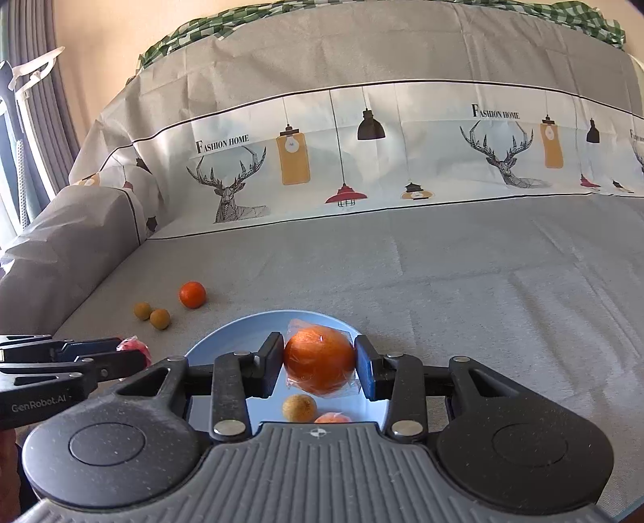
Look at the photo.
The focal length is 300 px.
**Question:** Quick one: depth of the spot at (557,352)? Give it in inches. No need to be exact.
**Answer:** 9 in

**Question:** Between the spot at (298,76) and the spot at (268,351), which is at greater depth?
**Answer:** the spot at (298,76)

**Question:** What's the z-distance of the spot at (457,405) from the camera? Give it in inches. No need to be exact.
**Answer:** 3 in

**Question:** What's the z-distance of the spot at (539,287) from the camera? Give it in inches. No need to be exact.
**Answer:** 12 in

**Question:** What's the camera depth reading for the spot at (254,295)? Give it in inches. No need to be exact.
**Answer:** 15 in

**Question:** The spot at (520,205) — depth? Give it in inches. No need to be exact.
**Answer:** 18 in

